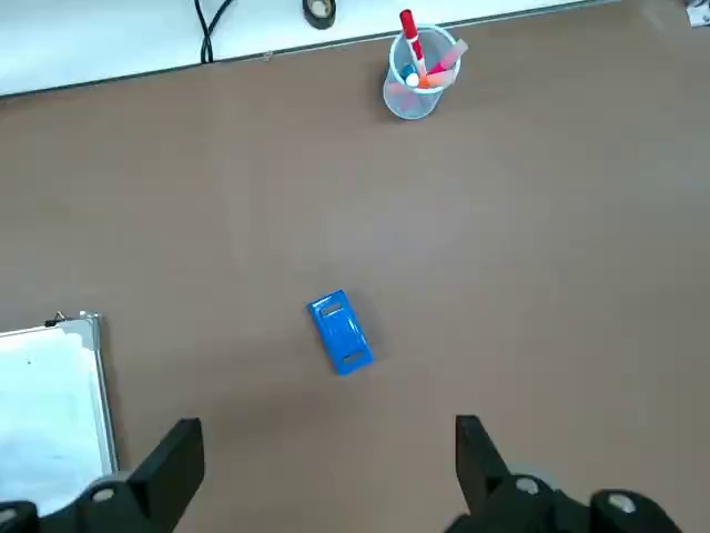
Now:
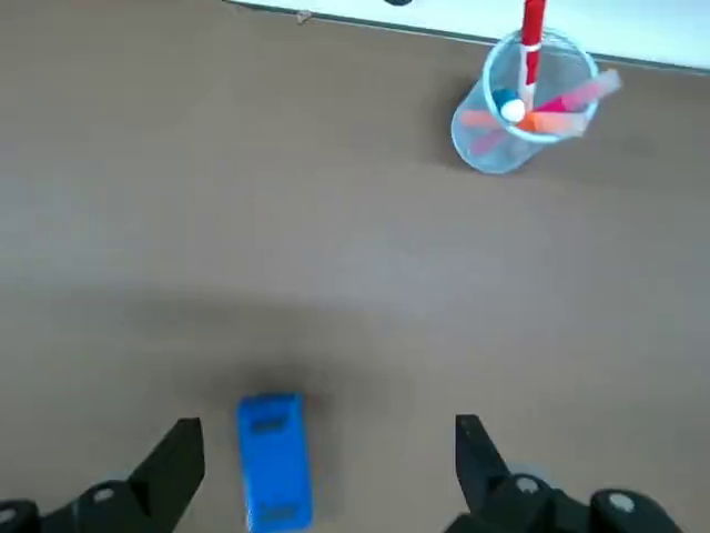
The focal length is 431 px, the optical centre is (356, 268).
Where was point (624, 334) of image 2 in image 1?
[529, 193]
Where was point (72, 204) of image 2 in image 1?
[163, 220]
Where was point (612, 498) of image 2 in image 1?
on the gripper
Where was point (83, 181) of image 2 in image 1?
[165, 203]
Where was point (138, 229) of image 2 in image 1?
[209, 222]
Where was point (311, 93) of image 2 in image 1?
[289, 103]
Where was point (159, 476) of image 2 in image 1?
on the gripper
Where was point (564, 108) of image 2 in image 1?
[442, 68]
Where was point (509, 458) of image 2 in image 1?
[481, 288]
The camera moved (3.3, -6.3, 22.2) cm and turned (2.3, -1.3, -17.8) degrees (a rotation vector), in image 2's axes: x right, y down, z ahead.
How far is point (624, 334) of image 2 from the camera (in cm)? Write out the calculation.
In image 1: (529, 193)
Lens distortion: small
Without the rotation = (529, 193) rotated by (-2.3, 1.3, 17.8) degrees = (552, 268)
Shift in x = 552 - 624 = -72 px
Pixels from centre = 552 - 356 = 196 px
Depth = (focal length · move right - pixels from centre · move ahead) / shift = (431 · 3.3 - 196 · 22.2) / (-72) = (1422.3 - 4351.2) / (-72) = -2928.9 / (-72) = 40.7 cm
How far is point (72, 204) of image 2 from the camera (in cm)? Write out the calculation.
In image 1: (163, 220)
Lens distortion: small
Without the rotation = (163, 220) rotated by (-2.3, 1.3, 17.8) degrees = (196, 183)
Shift in x = 196 - 72 = 124 px
Pixels from centre = 196 - 356 = -160 px
Depth = (focal length · move right - pixels from centre · move ahead) / shift = (431 · 3.3 - (-160) · 22.2) / 124 = (1422.3 - (-3552)) / 124 = 4974.3 / 124 = 40.1 cm
